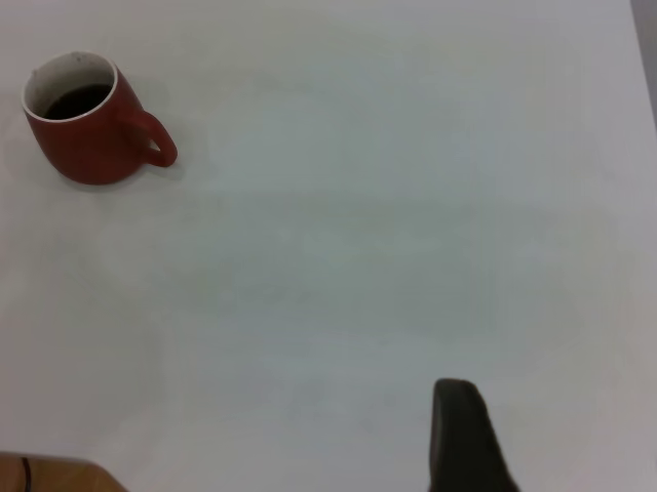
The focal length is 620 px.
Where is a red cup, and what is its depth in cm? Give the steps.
Pixel: (99, 146)
Edge pixels: (45, 155), (134, 96)
Size in the image = √((134 − 45)² + (155 − 96)²) = 107 px
Physical size ≈ 9.4 cm
Distance = focal length × physical size / size in the image = 620 × 9.4 / 107 = 54.5 cm
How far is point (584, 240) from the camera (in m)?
0.54
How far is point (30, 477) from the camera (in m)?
0.46
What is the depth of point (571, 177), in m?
0.57
